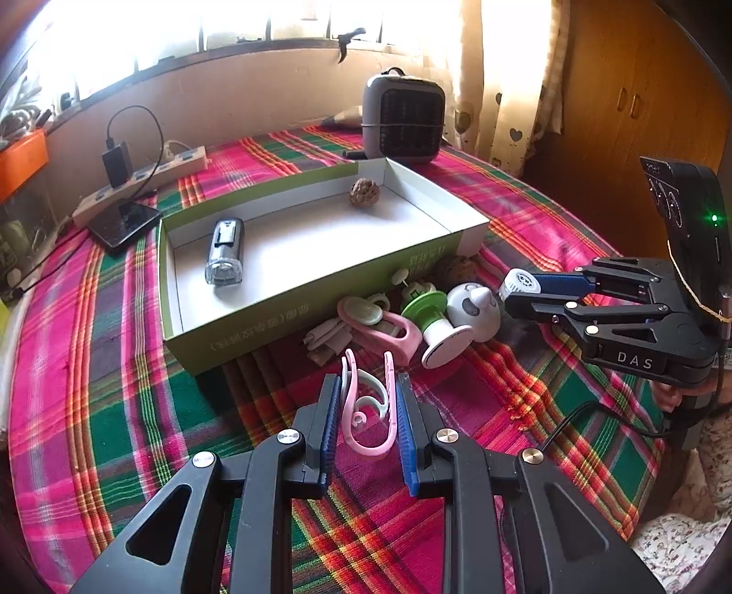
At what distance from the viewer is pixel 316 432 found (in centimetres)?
7.9

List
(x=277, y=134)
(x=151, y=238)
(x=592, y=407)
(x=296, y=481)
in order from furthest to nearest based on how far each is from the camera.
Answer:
(x=277, y=134) > (x=151, y=238) > (x=592, y=407) > (x=296, y=481)

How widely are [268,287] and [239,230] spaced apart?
2.41 inches

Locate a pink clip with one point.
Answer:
(368, 411)

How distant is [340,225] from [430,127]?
0.727 feet

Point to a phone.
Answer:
(124, 224)

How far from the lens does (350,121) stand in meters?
0.47

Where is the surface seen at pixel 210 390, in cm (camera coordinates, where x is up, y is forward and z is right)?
(-4.5, 13.6, -8.7)

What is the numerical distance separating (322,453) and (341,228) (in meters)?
0.20

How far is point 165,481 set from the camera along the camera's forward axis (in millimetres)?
97

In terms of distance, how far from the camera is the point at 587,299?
0.21 m

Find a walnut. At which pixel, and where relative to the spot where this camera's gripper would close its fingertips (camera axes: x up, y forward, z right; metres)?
[365, 193], offset (0.144, 0.117, 0.000)

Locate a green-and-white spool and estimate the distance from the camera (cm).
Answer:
[433, 320], 15.2 cm

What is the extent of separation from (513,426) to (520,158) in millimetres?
992

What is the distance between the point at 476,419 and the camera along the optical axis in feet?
0.45

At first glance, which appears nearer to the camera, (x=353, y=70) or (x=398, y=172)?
(x=398, y=172)

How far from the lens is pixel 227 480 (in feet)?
0.20

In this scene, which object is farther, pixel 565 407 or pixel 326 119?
pixel 326 119

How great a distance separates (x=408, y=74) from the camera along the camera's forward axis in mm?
536

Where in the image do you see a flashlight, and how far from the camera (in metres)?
(224, 251), 0.177 metres

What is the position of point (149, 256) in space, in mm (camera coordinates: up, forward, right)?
(52, 206, -206)

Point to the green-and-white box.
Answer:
(320, 274)

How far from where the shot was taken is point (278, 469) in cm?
6.3
